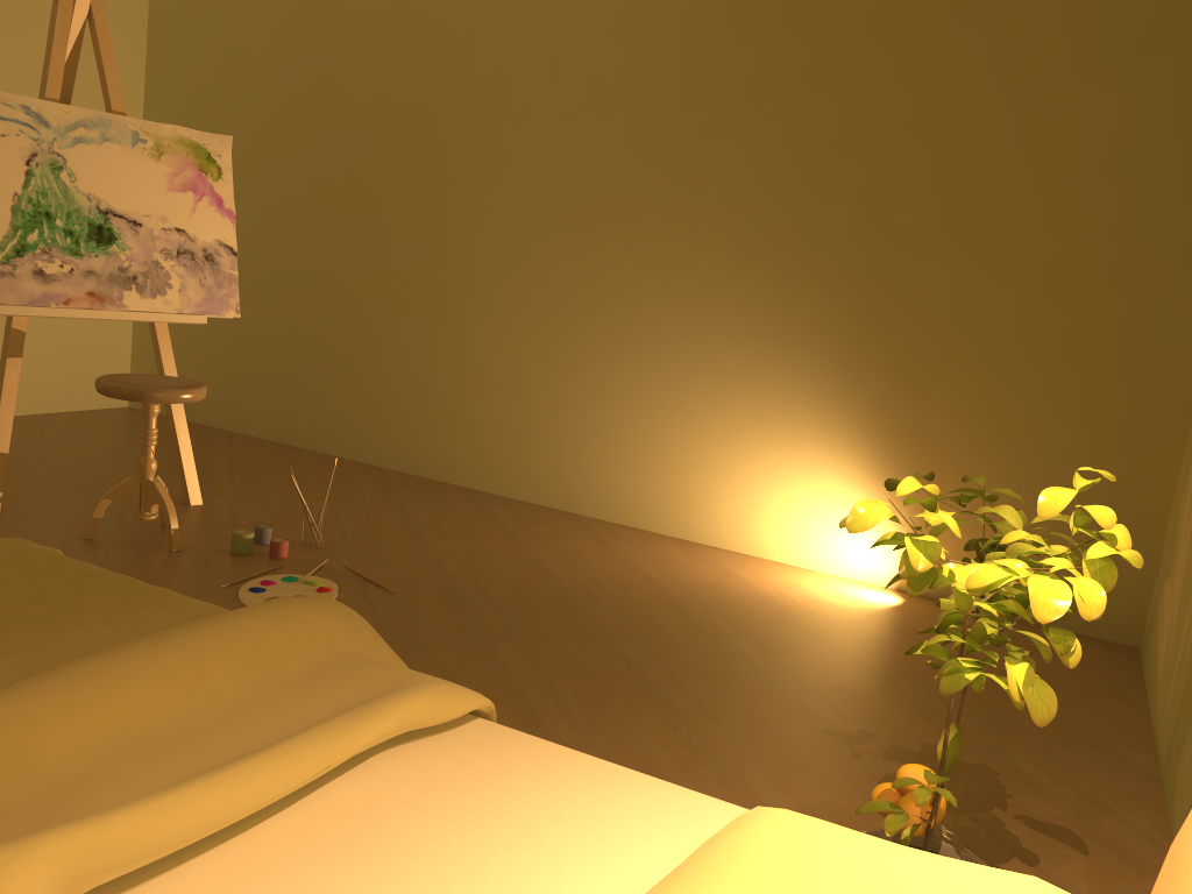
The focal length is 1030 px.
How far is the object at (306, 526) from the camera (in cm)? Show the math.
Edges: (323, 504), (322, 548)
Actual span ≈ 15.9 cm
Apparent span = sqrt((323 - 322)^2 + (548 - 504)^2) = 44 px
Depth = focal length * actual span / apparent span = 1030 * 15.9 / 44 = 372.2 cm
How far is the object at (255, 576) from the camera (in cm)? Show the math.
Edges: (221, 585), (284, 563)
Actual span ≈ 21.5 cm
Apparent span = sqrt((284 - 221)^2 + (585 - 563)^2) = 67 px
Depth = focal length * actual span / apparent span = 1030 * 21.5 / 67 = 330.5 cm
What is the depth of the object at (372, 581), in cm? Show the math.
Edges: (344, 566), (394, 593)
Actual span ≈ 18.8 cm
Apparent span = sqrt((394 - 344)^2 + (593 - 566)^2) = 57 px
Depth = focal length * actual span / apparent span = 1030 * 18.8 / 57 = 339.7 cm
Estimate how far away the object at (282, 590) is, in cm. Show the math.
Edges: (238, 592), (336, 584)
Actual span ≈ 30.7 cm
Apparent span = sqrt((336 - 238)^2 + (592 - 584)^2) = 98 px
Depth = focal length * actual span / apparent span = 1030 * 30.7 / 98 = 322.7 cm
